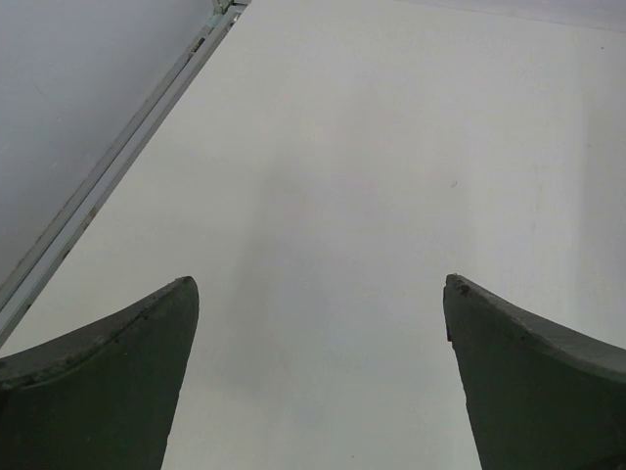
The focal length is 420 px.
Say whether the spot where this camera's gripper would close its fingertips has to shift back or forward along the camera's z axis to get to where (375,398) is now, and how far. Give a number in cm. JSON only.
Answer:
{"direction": "forward", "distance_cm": 7.6}

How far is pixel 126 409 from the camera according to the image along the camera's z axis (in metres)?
0.094

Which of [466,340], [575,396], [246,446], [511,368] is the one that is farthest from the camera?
[246,446]

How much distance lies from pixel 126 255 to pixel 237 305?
0.283 feet

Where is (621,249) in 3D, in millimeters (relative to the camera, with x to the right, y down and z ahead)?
(206, 10, 272)

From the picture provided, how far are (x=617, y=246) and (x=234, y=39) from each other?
0.380 m

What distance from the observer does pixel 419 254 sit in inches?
10.84

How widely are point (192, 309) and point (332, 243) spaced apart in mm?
151

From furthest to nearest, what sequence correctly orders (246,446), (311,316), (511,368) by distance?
(311,316)
(246,446)
(511,368)

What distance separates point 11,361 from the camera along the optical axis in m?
0.077

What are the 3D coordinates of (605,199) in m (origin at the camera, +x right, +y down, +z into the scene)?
(0.213, -0.026, 0.297)

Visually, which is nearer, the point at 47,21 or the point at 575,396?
the point at 575,396

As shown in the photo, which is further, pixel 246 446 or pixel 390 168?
pixel 390 168

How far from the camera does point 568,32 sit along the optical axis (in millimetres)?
418

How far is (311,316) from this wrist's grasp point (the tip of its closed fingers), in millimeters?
108

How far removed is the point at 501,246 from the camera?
0.907 feet

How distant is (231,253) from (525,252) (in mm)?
195

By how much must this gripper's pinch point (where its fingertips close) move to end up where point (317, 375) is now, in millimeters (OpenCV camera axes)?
(0, 60, 83)

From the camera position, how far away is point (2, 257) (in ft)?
1.016

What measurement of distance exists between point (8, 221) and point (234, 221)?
170 millimetres

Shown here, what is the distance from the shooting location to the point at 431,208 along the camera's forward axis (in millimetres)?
297

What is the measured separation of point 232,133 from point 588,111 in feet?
0.992

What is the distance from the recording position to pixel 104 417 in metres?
0.084

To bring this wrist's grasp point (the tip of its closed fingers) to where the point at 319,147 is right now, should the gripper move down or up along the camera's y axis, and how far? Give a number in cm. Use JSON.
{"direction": "up", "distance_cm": 8.8}

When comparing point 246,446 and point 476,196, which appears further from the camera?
point 476,196

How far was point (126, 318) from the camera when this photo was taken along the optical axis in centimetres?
10.3

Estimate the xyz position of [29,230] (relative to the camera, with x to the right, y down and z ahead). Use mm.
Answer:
(-219, -3, 328)
